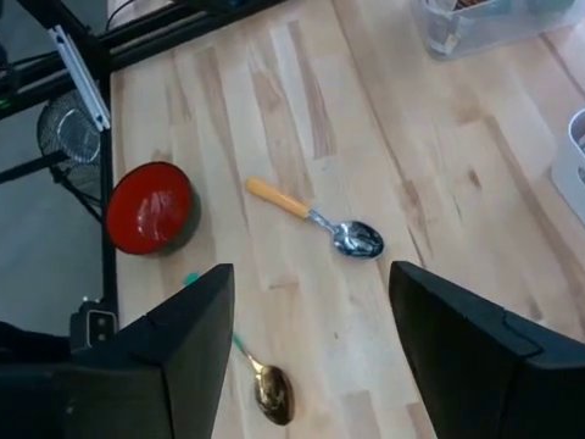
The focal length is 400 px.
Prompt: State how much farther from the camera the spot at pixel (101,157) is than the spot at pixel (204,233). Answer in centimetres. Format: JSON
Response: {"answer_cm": 9.3}

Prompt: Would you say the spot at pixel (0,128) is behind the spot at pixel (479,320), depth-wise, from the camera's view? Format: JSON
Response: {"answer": true}

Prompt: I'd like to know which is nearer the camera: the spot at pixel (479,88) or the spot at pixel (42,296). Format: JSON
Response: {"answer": "spot at pixel (479,88)"}

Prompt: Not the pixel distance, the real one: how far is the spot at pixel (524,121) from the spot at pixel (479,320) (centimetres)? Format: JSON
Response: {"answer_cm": 45.0}

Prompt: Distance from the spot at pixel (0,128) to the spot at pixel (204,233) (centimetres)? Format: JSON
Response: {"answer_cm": 206.6}

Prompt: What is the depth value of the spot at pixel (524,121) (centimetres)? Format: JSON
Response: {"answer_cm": 44.2}

